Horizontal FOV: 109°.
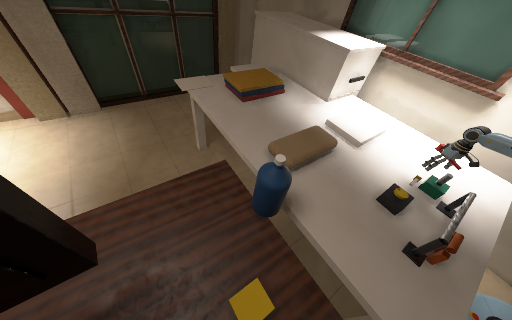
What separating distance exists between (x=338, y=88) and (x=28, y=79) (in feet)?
9.370

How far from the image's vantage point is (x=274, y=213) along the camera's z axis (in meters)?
0.708

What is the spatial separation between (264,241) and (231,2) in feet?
9.154

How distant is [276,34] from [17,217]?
203.7 cm

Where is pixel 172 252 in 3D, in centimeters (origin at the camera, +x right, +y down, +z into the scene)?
(-27.1, 30.1, 59.9)

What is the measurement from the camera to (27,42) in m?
1.613

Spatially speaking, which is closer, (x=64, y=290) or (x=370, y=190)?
(x=64, y=290)

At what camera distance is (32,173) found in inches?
61.84

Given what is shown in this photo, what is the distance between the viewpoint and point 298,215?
0.793 m

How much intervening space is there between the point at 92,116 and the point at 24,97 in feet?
1.679

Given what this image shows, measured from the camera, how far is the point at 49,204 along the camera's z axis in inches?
55.62

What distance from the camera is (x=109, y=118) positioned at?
2.177 m

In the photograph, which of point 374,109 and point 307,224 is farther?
point 374,109

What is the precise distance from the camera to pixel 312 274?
1313mm

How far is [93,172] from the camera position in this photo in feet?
5.422

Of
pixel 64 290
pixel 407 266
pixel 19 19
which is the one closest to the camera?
pixel 64 290

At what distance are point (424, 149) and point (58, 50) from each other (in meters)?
3.202

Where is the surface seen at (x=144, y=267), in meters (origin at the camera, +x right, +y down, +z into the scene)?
(-0.340, 0.327, 0.561)

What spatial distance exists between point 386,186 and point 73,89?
2974 mm

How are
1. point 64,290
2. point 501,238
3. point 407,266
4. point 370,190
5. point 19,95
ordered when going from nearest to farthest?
point 64,290 → point 407,266 → point 370,190 → point 501,238 → point 19,95

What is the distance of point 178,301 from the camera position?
0.517m

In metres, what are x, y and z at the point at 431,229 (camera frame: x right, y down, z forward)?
(0.791, 0.313, 0.830)

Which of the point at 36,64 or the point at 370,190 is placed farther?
the point at 36,64
